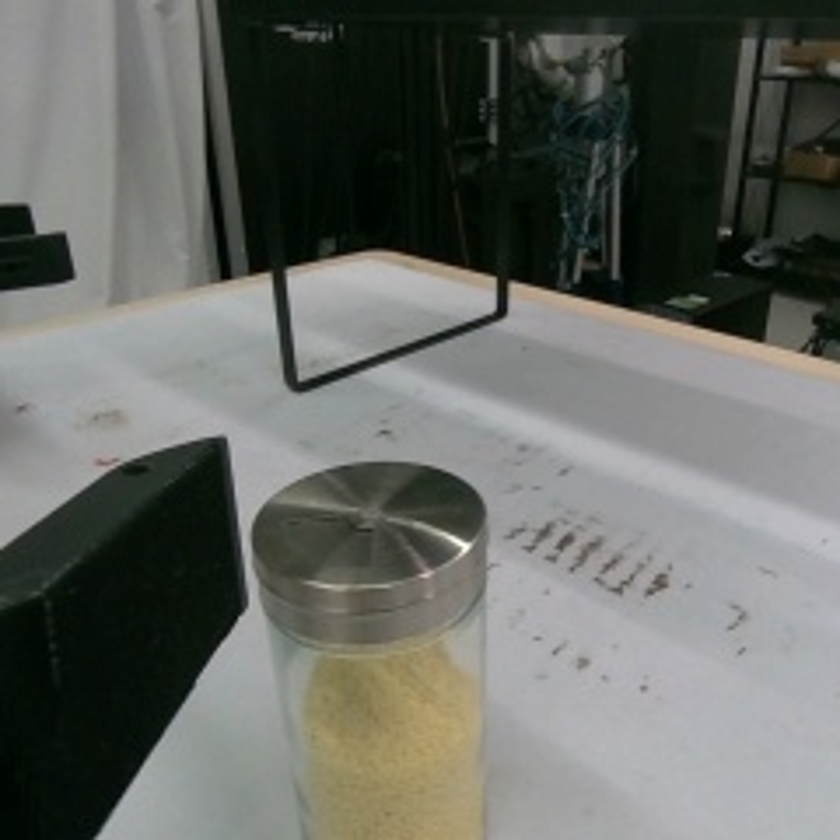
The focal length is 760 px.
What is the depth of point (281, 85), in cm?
194.0
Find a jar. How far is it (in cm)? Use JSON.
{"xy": [372, 645], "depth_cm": 14.6}
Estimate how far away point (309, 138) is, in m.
2.036
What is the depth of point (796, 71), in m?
2.860
